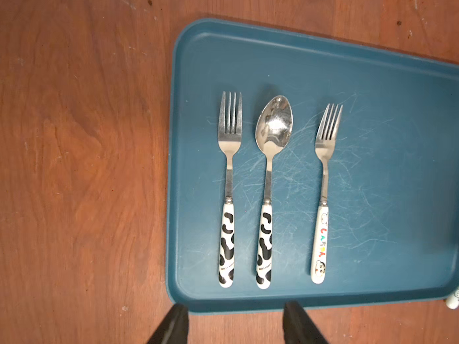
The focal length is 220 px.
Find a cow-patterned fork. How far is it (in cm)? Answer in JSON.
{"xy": [230, 120], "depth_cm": 21.9}
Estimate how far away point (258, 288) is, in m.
0.245
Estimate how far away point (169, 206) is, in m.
0.209
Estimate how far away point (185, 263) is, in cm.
22.7
